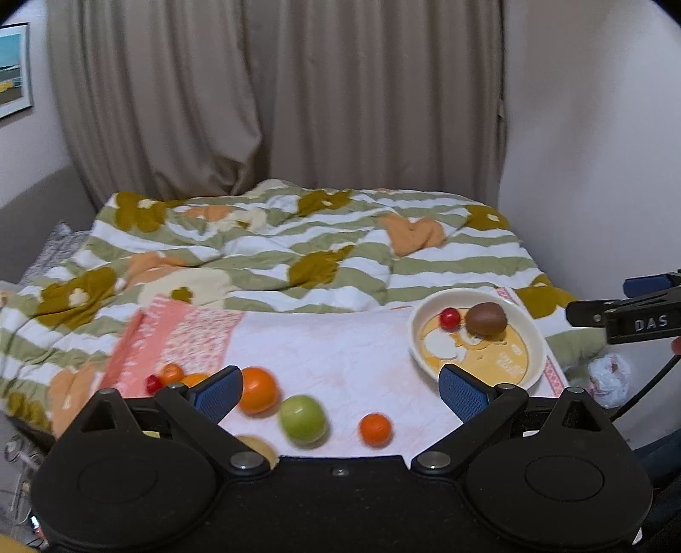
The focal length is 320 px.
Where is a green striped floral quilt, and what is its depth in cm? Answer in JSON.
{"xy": [298, 251], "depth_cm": 96.4}
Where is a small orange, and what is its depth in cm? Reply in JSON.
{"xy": [375, 429], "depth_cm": 31.0}
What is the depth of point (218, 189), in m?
1.363
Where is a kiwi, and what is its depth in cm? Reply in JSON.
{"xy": [486, 318], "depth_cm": 41.4}
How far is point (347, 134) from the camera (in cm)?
131.1
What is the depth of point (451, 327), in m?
0.436
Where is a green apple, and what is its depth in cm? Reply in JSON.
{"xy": [303, 419], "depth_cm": 30.5}
